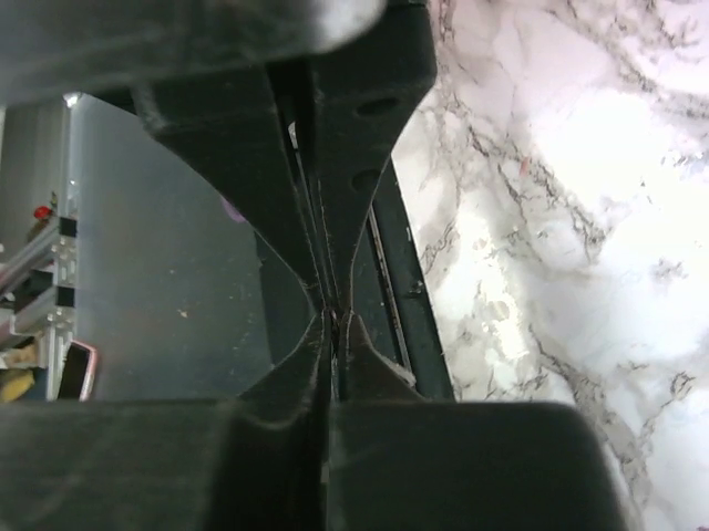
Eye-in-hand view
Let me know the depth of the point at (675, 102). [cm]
That's 25 centimetres.
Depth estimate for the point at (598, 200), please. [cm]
The depth is 26 centimetres.
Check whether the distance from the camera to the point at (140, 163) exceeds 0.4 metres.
Yes
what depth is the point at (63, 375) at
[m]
Looks like 0.60 metres.
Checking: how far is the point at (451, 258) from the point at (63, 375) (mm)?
582 millimetres or so.
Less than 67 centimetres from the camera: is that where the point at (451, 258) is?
Yes
